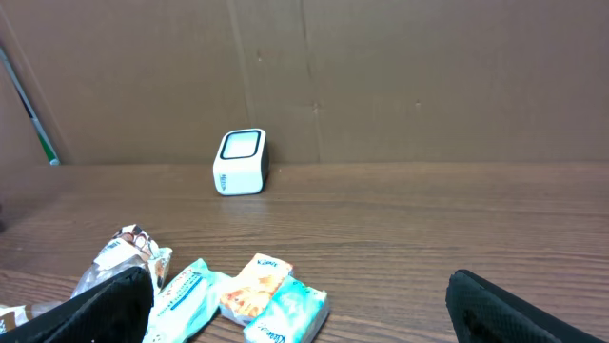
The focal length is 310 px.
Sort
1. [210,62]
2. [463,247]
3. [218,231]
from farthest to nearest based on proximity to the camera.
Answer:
1. [210,62]
2. [218,231]
3. [463,247]

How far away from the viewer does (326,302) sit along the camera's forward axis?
0.981ft

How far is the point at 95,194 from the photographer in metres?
0.660

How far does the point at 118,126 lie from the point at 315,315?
75.0 centimetres

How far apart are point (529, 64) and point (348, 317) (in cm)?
48.3

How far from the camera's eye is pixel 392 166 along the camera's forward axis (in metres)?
0.604

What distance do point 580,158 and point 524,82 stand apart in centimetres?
17.2

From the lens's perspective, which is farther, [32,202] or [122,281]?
[32,202]

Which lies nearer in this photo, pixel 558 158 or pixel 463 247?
pixel 463 247

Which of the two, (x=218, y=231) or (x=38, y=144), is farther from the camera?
(x=38, y=144)

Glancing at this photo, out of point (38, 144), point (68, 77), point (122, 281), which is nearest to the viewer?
point (122, 281)

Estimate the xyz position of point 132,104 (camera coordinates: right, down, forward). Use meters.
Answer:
(-0.412, -0.161, 0.749)

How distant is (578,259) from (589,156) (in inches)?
11.62

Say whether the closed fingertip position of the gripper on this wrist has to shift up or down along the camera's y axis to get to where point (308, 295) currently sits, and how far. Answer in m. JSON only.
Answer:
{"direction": "down", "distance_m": 0.085}

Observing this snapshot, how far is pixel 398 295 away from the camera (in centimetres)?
31.9

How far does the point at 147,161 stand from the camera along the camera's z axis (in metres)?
0.818

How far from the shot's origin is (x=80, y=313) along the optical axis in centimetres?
6.5

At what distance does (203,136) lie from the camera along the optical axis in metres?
0.729

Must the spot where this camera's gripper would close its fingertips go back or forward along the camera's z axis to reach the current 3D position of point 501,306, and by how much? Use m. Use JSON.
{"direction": "back", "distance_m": 0.025}

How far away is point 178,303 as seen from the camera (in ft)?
1.021

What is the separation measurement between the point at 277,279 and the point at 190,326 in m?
0.094

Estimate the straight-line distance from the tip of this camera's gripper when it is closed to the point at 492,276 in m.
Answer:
0.317

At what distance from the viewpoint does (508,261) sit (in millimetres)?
342

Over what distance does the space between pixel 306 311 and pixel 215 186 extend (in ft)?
1.312

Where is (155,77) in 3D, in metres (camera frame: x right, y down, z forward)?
(-0.332, -0.210, 0.697)

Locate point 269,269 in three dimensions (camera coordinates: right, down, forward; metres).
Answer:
(-0.036, 0.110, 0.343)

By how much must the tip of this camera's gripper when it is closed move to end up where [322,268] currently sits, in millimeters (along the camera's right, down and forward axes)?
(25, 83, 276)
